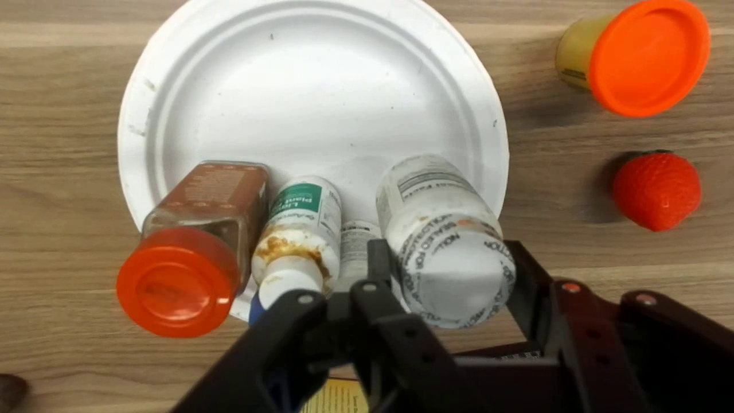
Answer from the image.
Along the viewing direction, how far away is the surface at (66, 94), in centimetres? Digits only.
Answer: 23.2
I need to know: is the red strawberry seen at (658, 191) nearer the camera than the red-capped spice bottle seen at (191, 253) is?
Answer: no
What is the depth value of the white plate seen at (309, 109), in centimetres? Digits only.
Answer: 24.1
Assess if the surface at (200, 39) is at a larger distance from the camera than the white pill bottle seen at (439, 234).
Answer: yes
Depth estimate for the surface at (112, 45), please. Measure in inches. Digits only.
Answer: 8.8
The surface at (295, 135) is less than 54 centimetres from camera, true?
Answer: yes
